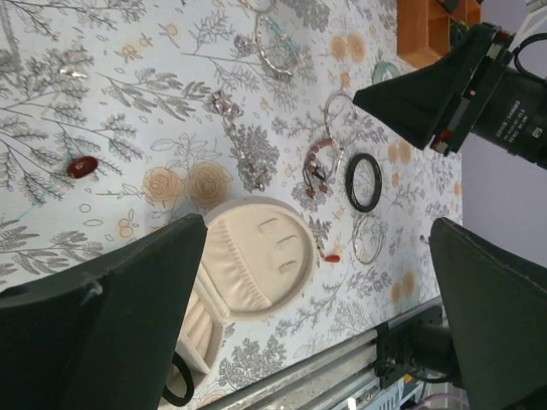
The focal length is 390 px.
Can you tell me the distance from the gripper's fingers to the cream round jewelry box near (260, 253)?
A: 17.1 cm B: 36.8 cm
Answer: A
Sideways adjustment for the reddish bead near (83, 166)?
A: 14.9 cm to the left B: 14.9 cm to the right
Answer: A
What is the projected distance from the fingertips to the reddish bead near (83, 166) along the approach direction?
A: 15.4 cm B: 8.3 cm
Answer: B
